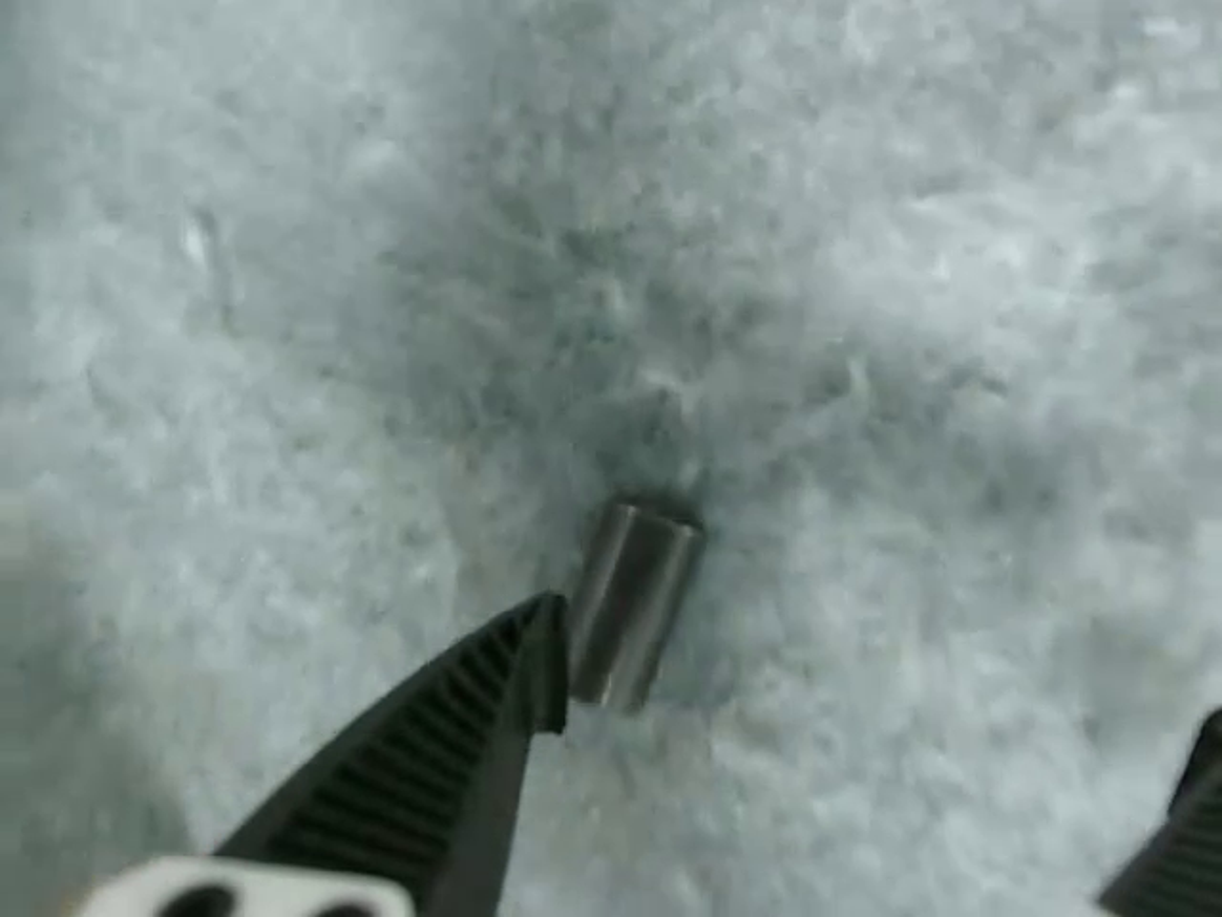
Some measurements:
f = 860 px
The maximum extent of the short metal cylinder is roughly 3 cm.
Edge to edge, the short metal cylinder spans 2 cm.
